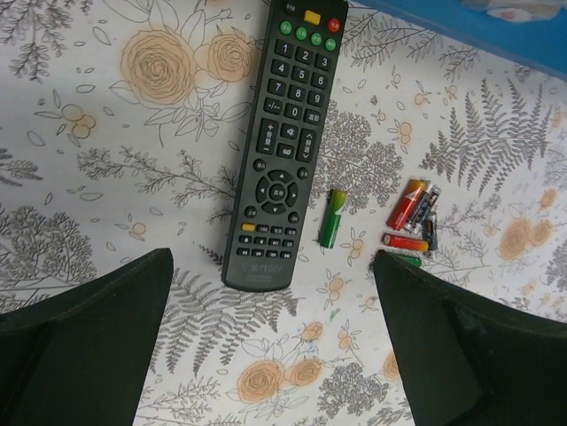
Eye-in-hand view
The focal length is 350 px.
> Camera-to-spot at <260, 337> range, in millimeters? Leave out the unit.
266
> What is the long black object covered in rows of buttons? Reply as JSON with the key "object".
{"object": "remote control"}
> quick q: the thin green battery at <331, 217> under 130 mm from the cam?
no
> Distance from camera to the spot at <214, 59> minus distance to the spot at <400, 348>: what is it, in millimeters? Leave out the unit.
80
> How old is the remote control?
Can't tell from the photo.
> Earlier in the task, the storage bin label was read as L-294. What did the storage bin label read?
L-294
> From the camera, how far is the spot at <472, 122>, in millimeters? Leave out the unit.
286
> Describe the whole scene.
A black remote control lies on a pale surface printed with flowers and leaves. To its right are several small batteries, one green one by itself and the others in a loose group. Part of something blue shows at the top right, and two dark gripper fingers reach in from the bottom corners.
